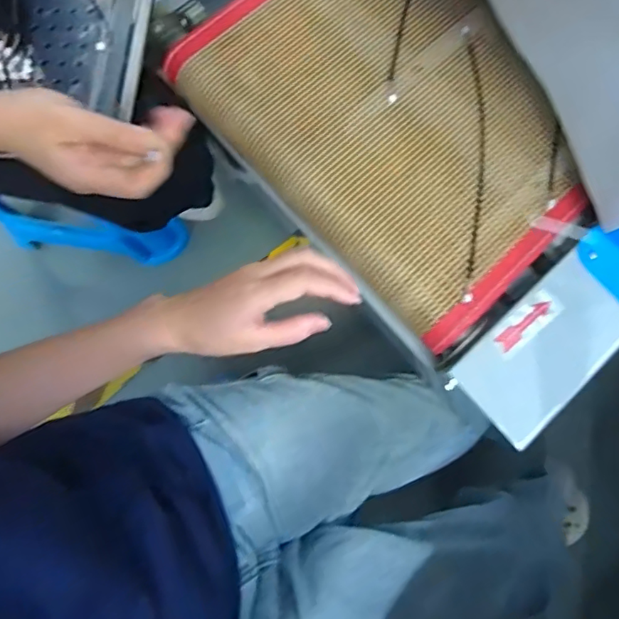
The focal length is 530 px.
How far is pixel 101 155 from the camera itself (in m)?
0.390

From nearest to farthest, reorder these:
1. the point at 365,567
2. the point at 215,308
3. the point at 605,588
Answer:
the point at 215,308 → the point at 365,567 → the point at 605,588

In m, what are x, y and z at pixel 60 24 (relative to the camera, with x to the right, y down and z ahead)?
(-0.240, -0.280, 0.514)

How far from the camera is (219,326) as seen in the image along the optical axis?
1.210 feet

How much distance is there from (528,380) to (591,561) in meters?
0.676

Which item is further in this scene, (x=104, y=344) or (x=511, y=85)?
(x=511, y=85)

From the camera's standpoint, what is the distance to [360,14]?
491 mm

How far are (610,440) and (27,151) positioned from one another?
41.04 inches

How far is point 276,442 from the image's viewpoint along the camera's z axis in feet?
1.758

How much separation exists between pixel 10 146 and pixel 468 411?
0.514m

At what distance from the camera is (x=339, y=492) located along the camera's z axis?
1.840 ft

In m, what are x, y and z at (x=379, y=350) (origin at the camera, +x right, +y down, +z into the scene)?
(0.136, 0.070, 0.982)

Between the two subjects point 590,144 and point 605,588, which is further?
point 605,588

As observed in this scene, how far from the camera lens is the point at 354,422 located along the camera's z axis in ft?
1.868

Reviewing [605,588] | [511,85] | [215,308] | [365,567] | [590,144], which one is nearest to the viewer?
[215,308]

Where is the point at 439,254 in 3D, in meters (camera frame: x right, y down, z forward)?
(0.121, -0.052, 0.466)

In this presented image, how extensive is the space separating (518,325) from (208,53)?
0.390 meters

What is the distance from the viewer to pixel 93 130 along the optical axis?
0.380 metres

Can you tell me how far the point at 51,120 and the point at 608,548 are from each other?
1.024m

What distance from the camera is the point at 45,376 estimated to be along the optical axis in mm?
403

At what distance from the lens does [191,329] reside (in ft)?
1.241

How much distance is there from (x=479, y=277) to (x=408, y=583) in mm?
295
